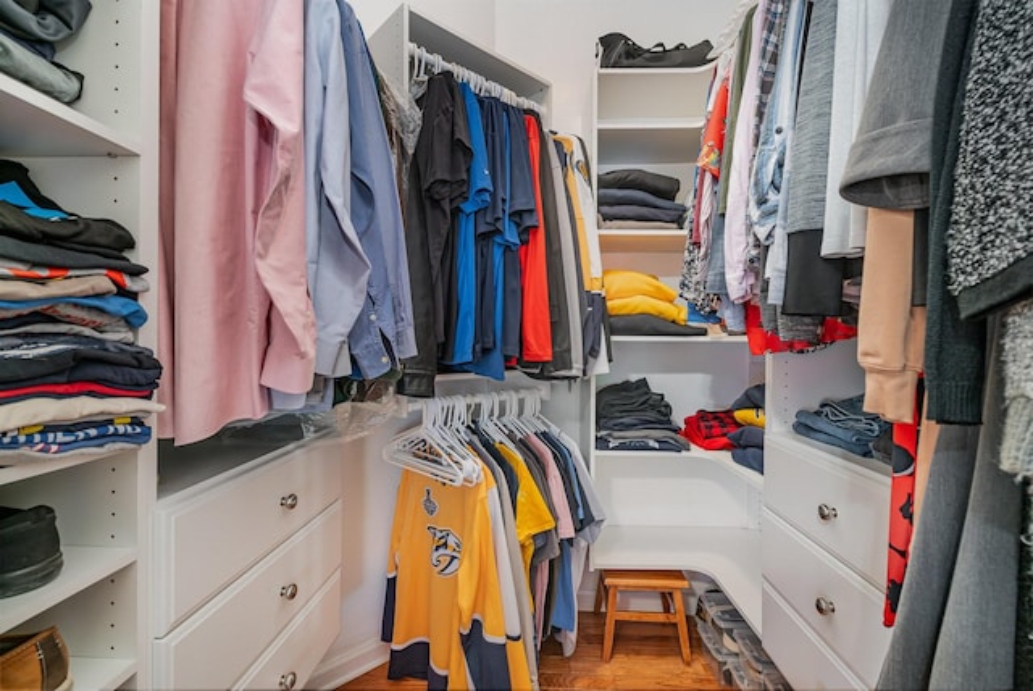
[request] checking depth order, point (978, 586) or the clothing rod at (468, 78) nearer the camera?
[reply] point (978, 586)
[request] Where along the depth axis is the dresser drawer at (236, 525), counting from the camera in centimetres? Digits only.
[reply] 107
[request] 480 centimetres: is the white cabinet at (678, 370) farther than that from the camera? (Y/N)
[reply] N
